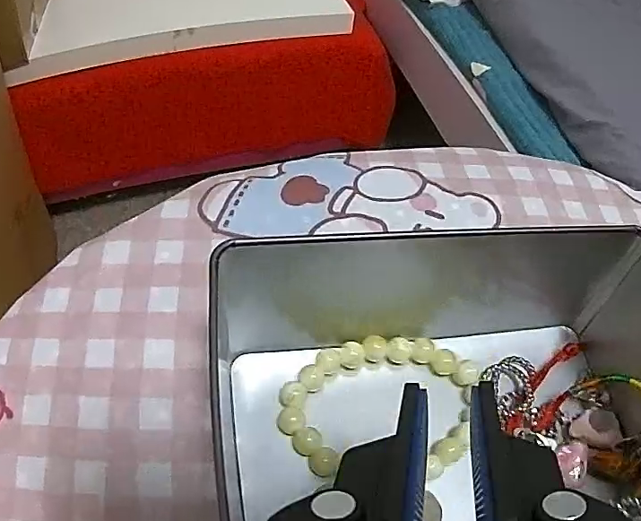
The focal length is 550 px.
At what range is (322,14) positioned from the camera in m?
0.997

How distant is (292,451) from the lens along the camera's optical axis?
0.594 ft

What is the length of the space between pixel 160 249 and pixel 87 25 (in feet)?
3.057

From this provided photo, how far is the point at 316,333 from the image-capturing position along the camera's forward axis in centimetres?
19.4

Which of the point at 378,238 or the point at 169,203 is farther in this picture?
the point at 169,203

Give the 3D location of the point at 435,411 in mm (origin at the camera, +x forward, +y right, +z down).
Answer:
(193, 40, 55)

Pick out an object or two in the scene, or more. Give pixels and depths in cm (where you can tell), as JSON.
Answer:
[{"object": "pale yellow bead bracelet", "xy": [355, 355]}, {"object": "round pink checked table", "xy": [86, 424], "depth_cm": 18.3}, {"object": "open silver tin", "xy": [427, 240], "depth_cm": 15.9}]

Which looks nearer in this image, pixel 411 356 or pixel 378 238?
pixel 378 238

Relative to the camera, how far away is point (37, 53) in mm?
884

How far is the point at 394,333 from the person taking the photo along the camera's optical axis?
0.202 meters

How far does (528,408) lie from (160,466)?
0.133m

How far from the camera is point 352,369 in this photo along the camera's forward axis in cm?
20.1

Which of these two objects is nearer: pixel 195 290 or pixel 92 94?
pixel 195 290

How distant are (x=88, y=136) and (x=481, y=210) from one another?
0.922 meters

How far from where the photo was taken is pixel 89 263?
22.6cm

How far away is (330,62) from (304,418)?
94.8 centimetres

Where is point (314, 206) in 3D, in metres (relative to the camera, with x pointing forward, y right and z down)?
(0.249, -0.003, -0.024)

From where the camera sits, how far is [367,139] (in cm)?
121.2
